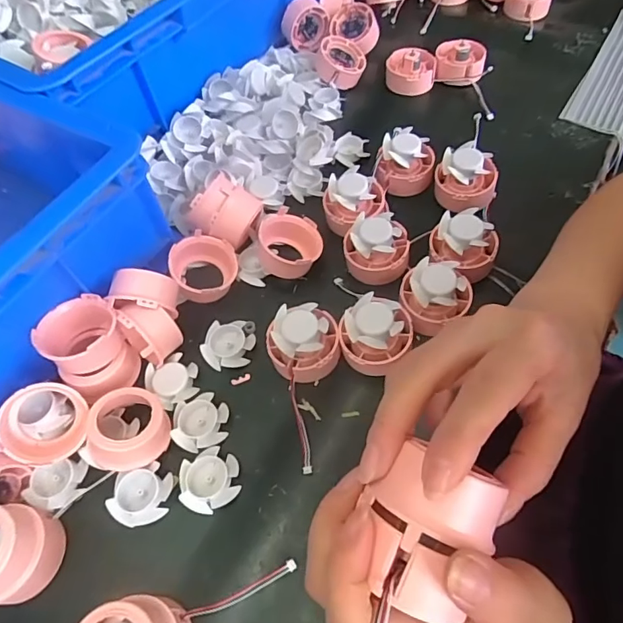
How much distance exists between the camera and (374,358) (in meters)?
0.348

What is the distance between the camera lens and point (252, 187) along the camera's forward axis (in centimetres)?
45.0

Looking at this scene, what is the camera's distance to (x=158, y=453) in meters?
0.344

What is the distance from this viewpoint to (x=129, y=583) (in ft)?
1.014

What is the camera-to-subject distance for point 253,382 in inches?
14.61

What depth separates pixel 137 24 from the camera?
0.421 meters

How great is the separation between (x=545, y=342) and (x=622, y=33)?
52.5cm

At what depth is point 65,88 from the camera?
0.395 meters

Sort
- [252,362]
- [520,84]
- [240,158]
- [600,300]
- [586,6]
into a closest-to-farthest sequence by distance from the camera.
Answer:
[600,300], [252,362], [240,158], [520,84], [586,6]

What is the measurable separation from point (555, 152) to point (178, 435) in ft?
1.386

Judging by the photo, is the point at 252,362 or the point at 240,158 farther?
the point at 240,158

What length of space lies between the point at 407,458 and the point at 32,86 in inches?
15.60

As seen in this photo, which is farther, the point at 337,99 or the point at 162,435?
the point at 337,99

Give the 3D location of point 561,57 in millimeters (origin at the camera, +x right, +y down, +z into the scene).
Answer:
(277, -281, 516)

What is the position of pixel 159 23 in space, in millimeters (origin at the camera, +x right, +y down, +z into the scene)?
(-134, -256, 433)

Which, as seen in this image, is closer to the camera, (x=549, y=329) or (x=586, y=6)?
(x=549, y=329)

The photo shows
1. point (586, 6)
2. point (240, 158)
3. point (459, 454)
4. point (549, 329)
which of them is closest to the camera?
point (459, 454)

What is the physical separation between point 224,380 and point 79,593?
0.520 ft

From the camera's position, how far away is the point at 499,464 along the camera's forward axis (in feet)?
0.670

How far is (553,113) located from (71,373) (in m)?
0.505

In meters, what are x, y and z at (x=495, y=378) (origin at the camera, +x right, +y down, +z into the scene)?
(0.068, 0.025, 0.174)

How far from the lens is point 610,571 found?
38.0 centimetres

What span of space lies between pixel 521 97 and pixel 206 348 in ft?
1.379
